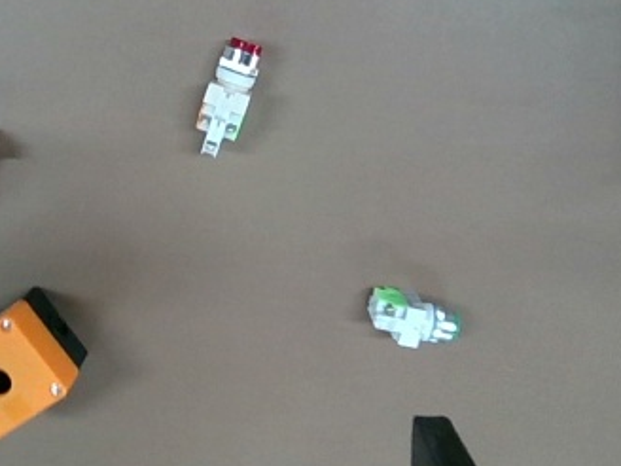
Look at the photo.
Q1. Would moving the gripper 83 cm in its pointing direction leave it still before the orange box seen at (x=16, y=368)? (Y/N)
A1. N.

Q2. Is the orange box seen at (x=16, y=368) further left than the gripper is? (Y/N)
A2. Y.

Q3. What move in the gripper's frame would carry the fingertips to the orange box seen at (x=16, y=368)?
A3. Left: 15.2 cm, down: 11.4 cm and forward: 34.0 cm.

